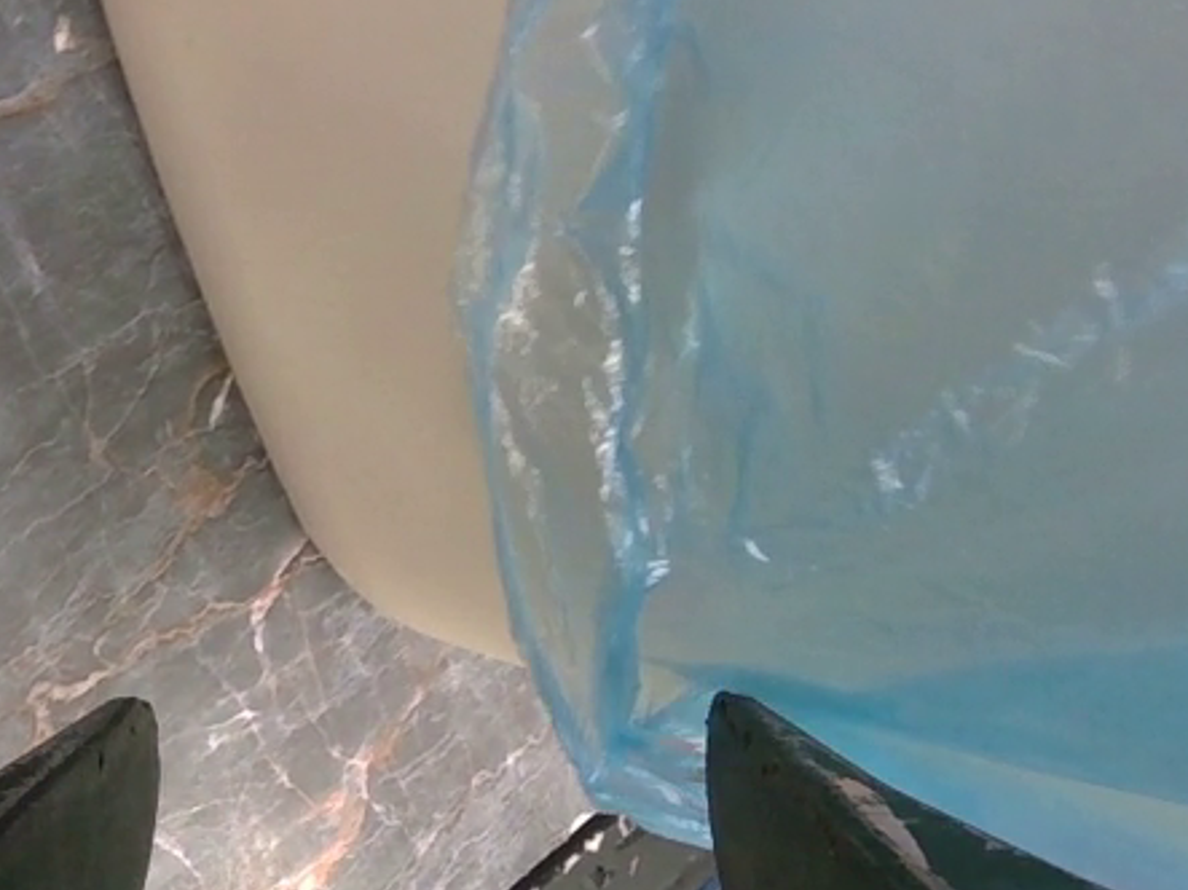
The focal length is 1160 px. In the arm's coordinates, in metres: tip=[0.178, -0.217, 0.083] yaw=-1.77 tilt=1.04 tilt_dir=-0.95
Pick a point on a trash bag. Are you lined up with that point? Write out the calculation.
Trash bag: pixel (1012, 272)
Going straight down, the gripper lands at: (93, 631)
Offset right in the picture ≈ 0.025 m
Offset up in the picture ≈ 0.055 m
Picture right, in the arm's axes = (cos(yaw), sin(yaw)) = (cos(-1.77), sin(-1.77)) = (-0.198, -0.980)
Picture up, in the arm's axes = (-sin(yaw), cos(yaw)) = (0.980, -0.198)
Move = offset right × picture right + offset up × picture up = 0.025 × (-0.198, -0.980) + 0.055 × (0.980, -0.198) = (0.049, -0.035) m
Target = tip + move = (0.178, -0.217) + (0.049, -0.035) = (0.227, -0.252) m
Length of the move = √(0.049² + (-0.035)²) = 0.060 m
Lined up (within 0.02 m)? 0.060 ≥ 0.02, so no
